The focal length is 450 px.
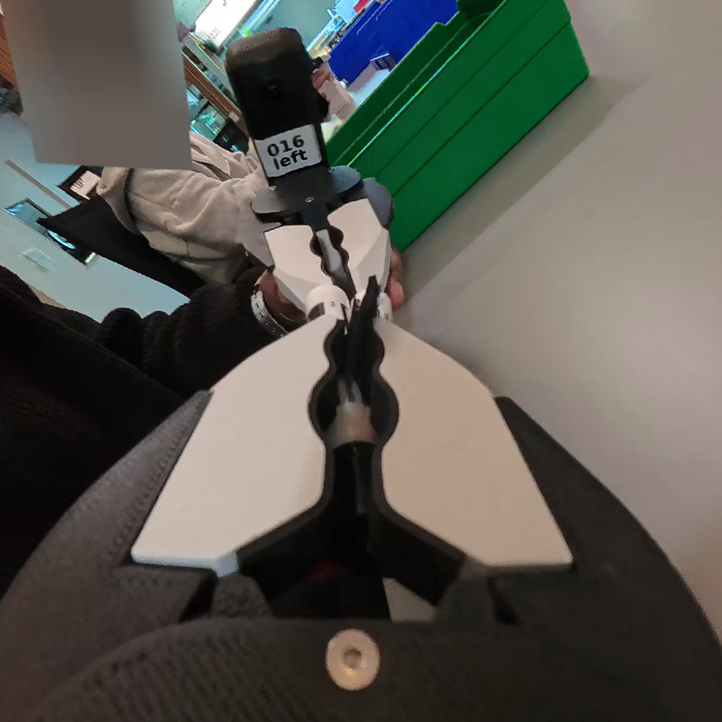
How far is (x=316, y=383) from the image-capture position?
0.327 feet

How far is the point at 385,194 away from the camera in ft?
0.86

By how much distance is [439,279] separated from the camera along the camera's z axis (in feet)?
1.24

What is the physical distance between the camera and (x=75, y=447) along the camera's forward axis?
0.33 meters

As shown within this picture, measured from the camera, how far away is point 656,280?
22.6 centimetres

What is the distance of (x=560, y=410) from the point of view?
222 millimetres

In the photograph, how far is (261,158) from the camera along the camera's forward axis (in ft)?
0.95

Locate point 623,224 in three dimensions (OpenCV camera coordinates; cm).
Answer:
(15.4, -8.1, 26.5)

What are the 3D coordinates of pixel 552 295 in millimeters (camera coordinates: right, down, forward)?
(116, -40, 273)

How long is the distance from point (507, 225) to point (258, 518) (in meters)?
0.34

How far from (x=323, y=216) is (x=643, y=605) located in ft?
0.82

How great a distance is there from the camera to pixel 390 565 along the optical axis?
0.08 m

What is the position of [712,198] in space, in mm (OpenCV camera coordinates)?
(181, -84, 232)

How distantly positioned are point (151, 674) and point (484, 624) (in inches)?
1.49

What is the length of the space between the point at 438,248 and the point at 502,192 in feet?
0.23

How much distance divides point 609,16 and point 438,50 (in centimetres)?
18.2

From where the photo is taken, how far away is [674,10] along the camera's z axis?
36.7 cm

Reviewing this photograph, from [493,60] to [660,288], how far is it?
0.27 m
